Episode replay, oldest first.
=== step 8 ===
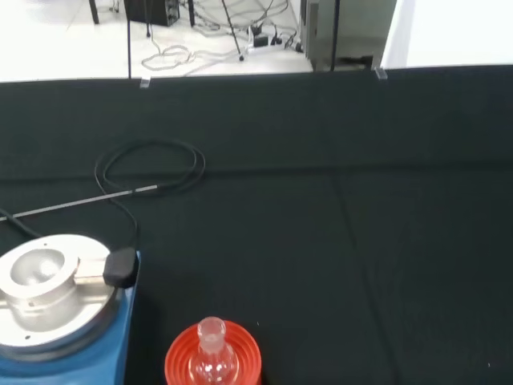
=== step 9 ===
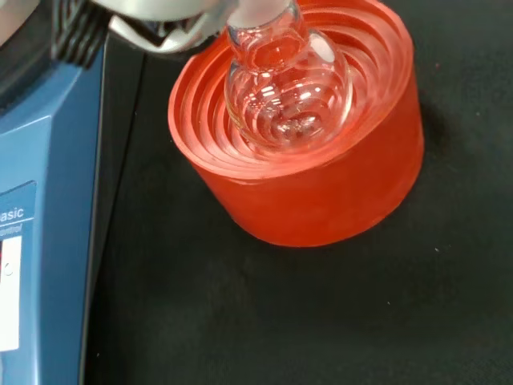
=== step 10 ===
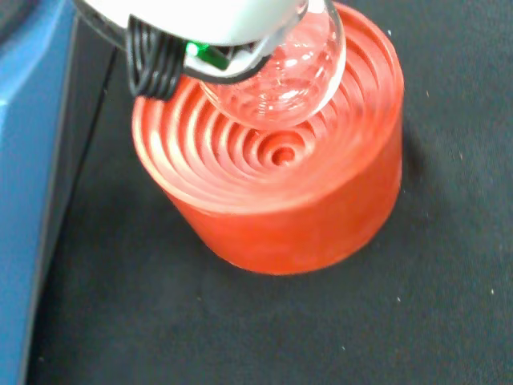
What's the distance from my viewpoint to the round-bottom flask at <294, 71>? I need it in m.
0.155

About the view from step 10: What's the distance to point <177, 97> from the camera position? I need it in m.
0.187

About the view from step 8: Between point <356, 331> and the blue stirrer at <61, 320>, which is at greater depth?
point <356, 331>

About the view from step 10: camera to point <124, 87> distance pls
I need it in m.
0.258

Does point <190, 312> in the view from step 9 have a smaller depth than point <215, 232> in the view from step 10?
No.

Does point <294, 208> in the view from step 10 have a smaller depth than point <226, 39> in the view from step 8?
Yes.

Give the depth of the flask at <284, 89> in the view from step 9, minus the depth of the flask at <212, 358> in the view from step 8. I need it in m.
-0.291

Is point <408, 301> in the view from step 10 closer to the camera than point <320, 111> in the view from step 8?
Yes.

